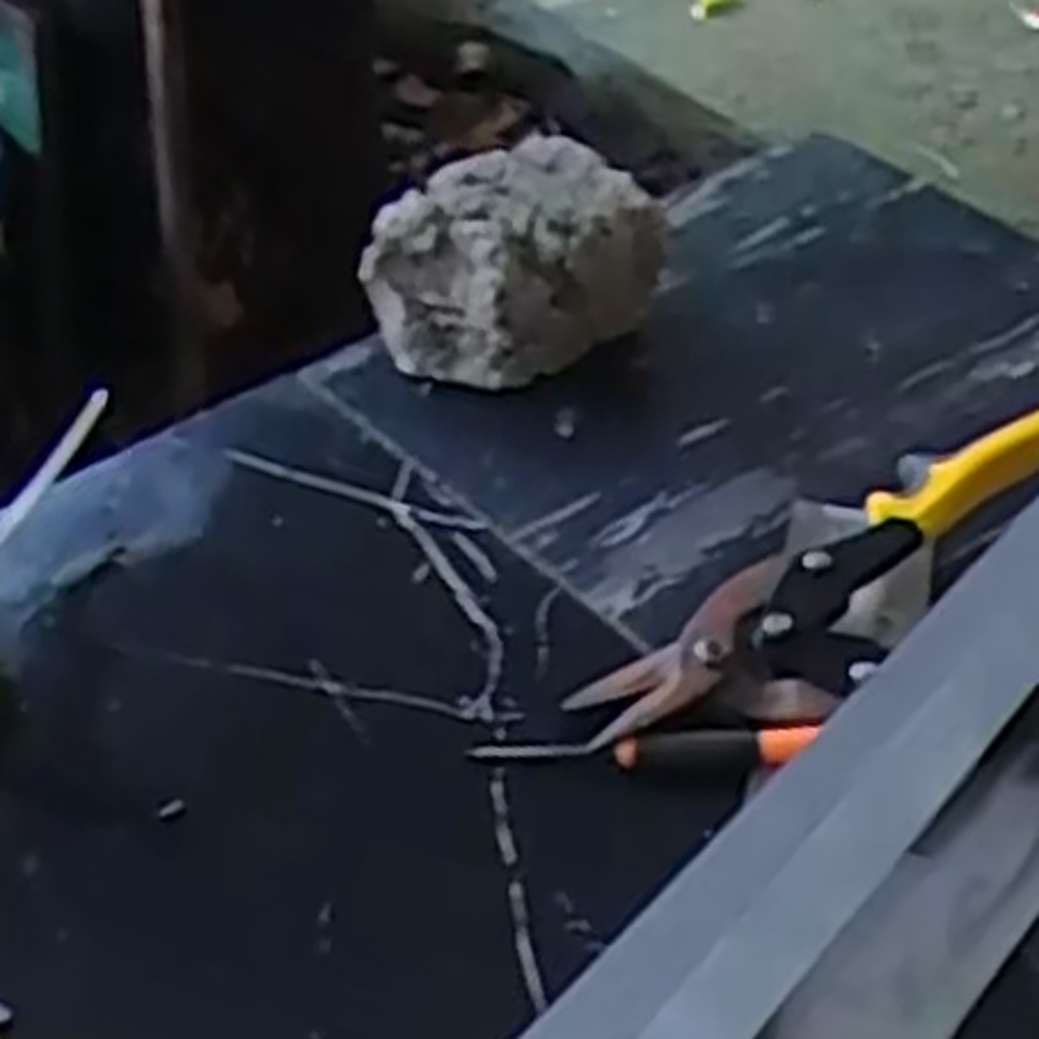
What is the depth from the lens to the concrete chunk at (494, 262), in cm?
70.2
